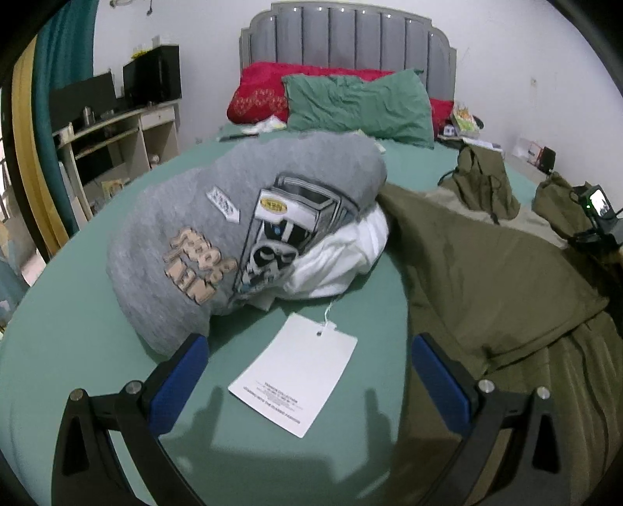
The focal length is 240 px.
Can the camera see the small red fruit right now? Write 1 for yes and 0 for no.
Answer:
0
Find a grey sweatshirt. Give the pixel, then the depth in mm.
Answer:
(218,217), 156 millimeters
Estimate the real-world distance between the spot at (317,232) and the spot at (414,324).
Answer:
117 millimeters
